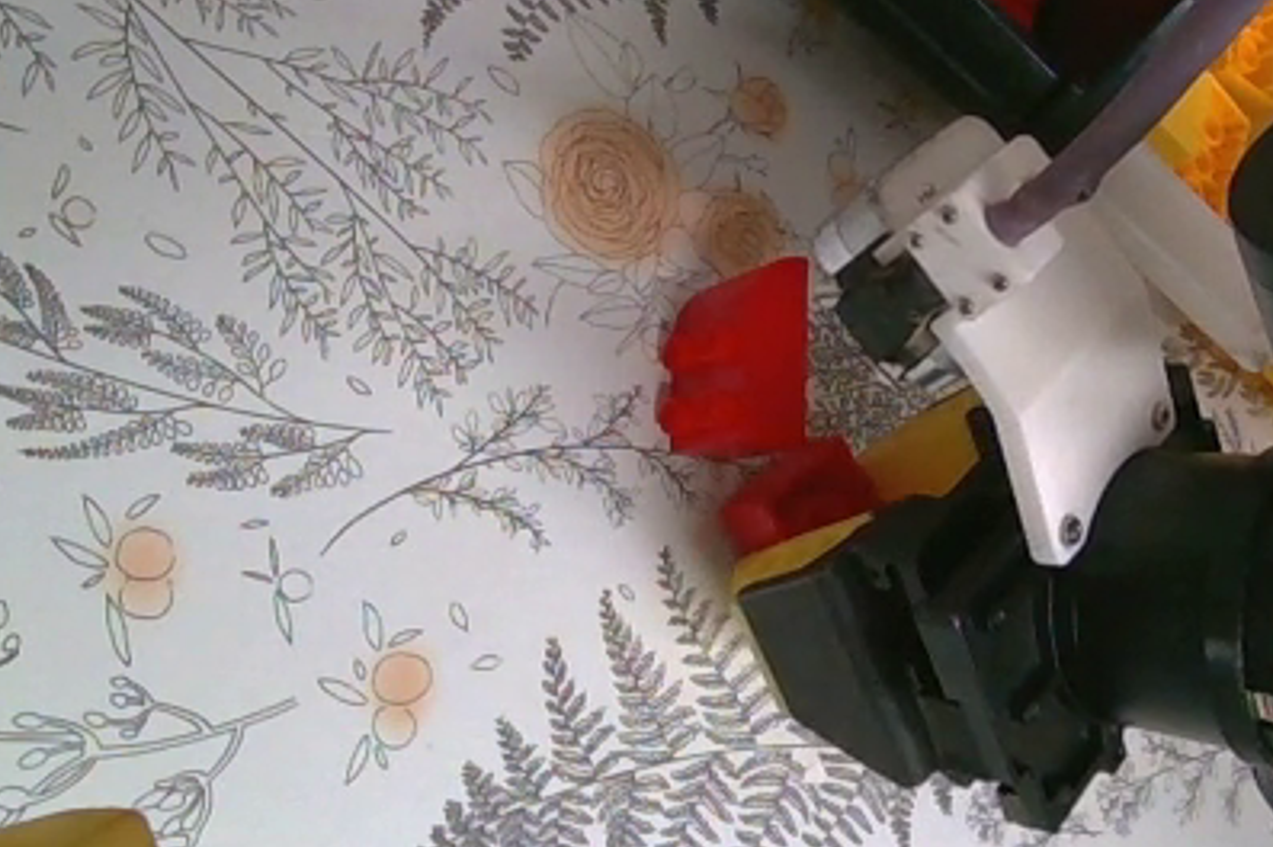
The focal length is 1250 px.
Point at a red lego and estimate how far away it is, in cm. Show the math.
Position in the image: (732, 399)
Endpoints: (732, 280), (732, 457)
Span in the image = 457 - 280 = 177 px
True span ≈ 4.2 cm
Depth = focal length · true span / span in the image = 1250 · 4.2 / 177 = 29.7 cm
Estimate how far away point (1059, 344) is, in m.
0.233
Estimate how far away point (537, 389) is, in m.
0.296
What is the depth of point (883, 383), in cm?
36.2
